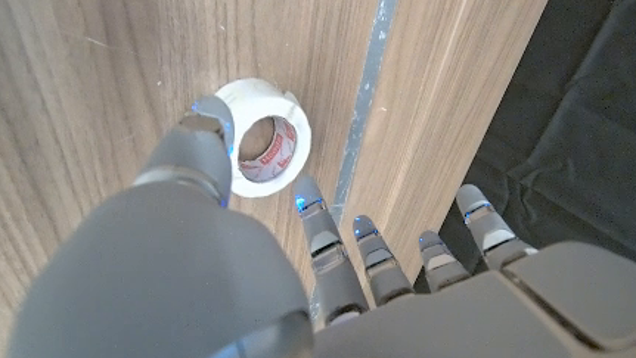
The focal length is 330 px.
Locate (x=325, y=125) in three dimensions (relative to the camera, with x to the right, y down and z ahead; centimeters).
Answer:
(0.8, -3.8, 27.4)

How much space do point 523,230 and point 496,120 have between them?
14.7 cm

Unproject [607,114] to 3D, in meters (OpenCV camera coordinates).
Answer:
(0.318, -0.066, 0.337)

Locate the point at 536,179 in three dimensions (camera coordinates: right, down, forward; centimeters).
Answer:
(28.7, 0.0, 40.4)

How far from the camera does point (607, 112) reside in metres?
0.337

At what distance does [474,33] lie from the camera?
0.328 metres

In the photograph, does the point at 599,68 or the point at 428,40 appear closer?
the point at 428,40

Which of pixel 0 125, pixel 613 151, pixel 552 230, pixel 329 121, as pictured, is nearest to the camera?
pixel 0 125

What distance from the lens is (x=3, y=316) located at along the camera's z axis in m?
0.202

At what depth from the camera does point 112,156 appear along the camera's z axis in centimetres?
19.6

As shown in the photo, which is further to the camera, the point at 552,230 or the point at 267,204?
the point at 552,230

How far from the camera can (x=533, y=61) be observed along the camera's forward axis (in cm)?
39.5

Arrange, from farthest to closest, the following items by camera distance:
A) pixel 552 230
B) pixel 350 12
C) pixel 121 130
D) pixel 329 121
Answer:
pixel 552 230, pixel 329 121, pixel 350 12, pixel 121 130

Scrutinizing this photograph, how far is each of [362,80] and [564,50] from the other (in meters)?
0.270

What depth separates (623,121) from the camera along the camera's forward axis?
32.6 cm

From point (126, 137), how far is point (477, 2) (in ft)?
1.000

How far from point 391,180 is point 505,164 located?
7.42 inches

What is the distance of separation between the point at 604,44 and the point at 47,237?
0.499 meters

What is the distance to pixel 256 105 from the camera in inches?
7.68

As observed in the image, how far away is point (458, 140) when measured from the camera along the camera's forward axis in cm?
42.0

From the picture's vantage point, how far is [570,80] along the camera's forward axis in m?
0.363

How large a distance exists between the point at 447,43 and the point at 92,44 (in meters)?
0.273
